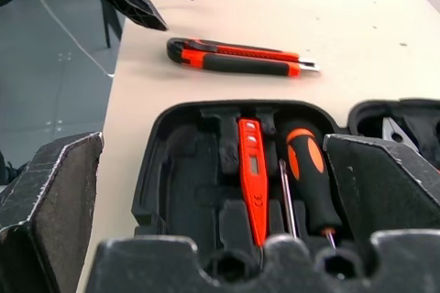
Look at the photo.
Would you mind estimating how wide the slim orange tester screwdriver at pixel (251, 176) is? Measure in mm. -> around 18 millimetres
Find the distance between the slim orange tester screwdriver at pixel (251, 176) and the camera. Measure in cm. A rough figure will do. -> around 25 centimetres
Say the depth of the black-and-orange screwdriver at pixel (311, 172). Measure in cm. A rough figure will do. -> around 25 centimetres
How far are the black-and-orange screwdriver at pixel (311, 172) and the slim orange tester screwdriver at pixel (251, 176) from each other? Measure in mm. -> around 41 millimetres
